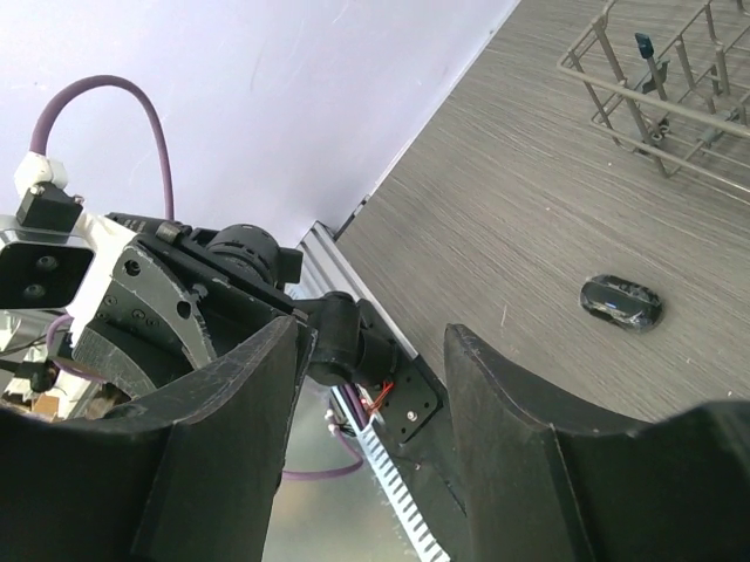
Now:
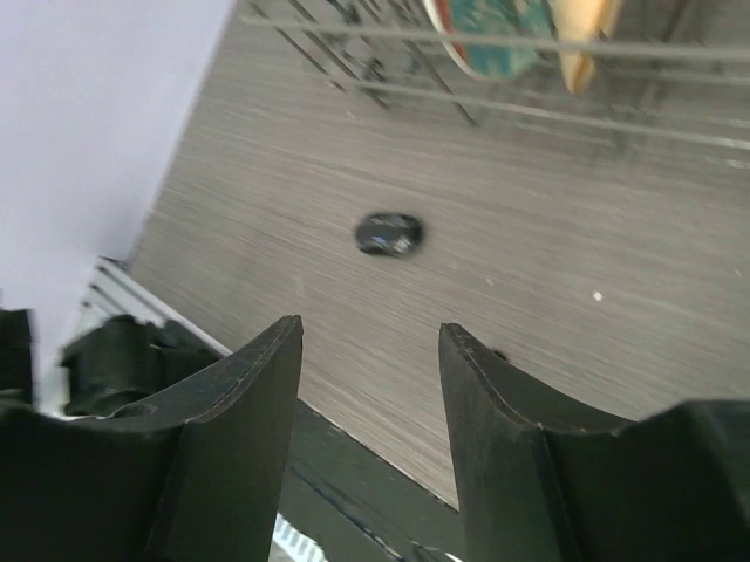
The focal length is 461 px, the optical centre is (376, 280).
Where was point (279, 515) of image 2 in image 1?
[420, 517]
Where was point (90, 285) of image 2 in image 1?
[300, 241]
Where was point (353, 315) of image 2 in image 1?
[553, 366]
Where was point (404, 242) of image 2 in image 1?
[638, 318]
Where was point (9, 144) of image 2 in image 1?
[285, 112]
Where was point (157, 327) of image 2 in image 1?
[355, 304]
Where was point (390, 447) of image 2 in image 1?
hidden
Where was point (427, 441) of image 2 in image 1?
hidden
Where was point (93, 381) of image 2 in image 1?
[310, 343]
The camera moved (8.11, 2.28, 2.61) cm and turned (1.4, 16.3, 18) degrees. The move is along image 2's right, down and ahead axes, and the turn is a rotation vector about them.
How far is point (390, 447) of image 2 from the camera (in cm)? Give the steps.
In image 1: hidden, so can't triangulate
Estimated depth ≈ 38.7 cm
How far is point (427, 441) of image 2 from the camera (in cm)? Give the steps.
In image 1: hidden, so can't triangulate
Estimated depth ≈ 37.1 cm
